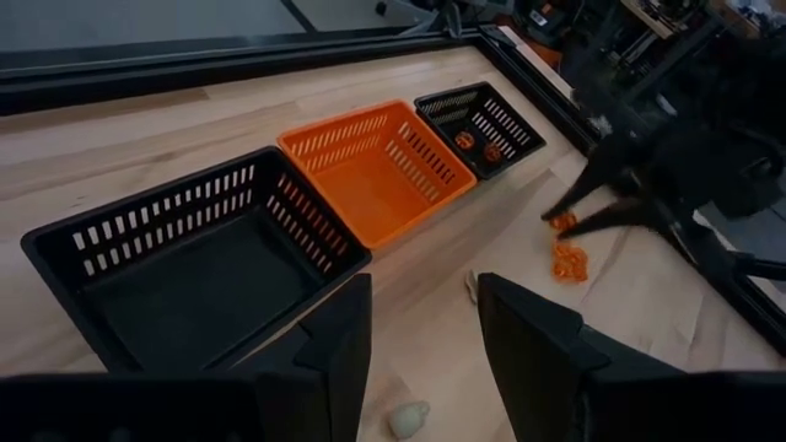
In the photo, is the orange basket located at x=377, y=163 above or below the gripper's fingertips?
Above.
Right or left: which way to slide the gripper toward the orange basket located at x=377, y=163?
Left.
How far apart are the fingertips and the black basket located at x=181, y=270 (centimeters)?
22 cm.
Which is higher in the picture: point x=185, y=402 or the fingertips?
The fingertips.
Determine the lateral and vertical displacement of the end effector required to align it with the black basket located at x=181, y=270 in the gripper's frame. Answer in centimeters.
Left by 16 cm, then down by 7 cm.
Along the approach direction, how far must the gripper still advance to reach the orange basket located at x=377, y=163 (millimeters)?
311 mm.
